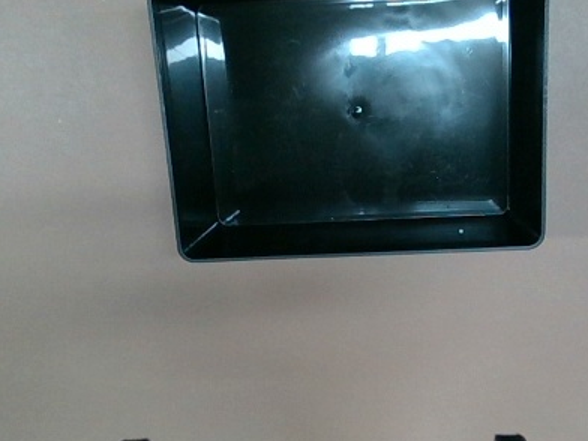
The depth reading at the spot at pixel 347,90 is 23 inches.
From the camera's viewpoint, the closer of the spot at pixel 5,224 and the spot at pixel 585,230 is the spot at pixel 585,230.
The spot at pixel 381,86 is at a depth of 23 inches.
